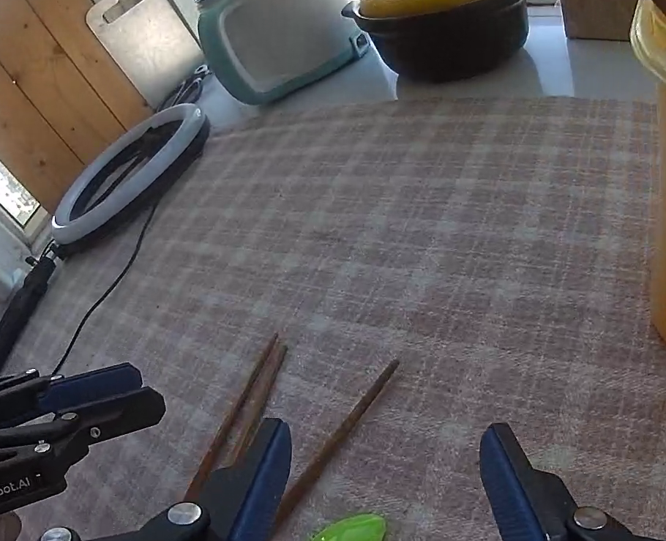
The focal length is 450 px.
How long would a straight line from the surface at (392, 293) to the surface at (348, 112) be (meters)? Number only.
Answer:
0.225
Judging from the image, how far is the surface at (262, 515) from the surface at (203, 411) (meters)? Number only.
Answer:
0.182
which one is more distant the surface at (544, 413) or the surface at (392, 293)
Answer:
surface at (392, 293)
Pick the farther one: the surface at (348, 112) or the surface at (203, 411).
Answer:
surface at (348, 112)
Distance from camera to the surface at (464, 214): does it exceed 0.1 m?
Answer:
Yes
